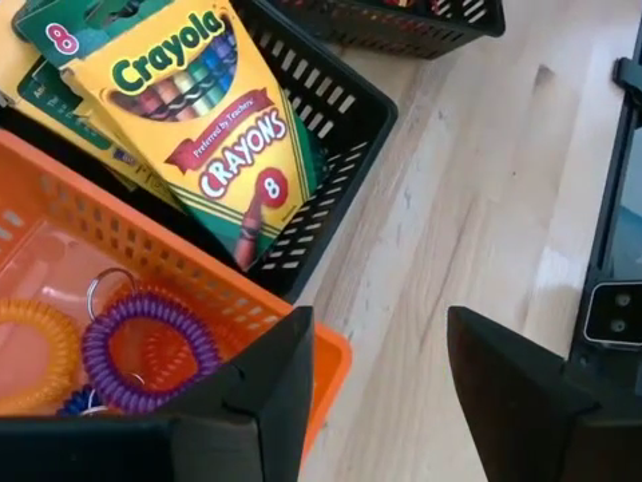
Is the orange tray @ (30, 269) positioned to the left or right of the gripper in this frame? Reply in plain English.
I'm going with left.
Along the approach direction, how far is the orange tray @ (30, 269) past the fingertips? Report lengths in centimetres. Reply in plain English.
Roughly 7.2 centimeters.
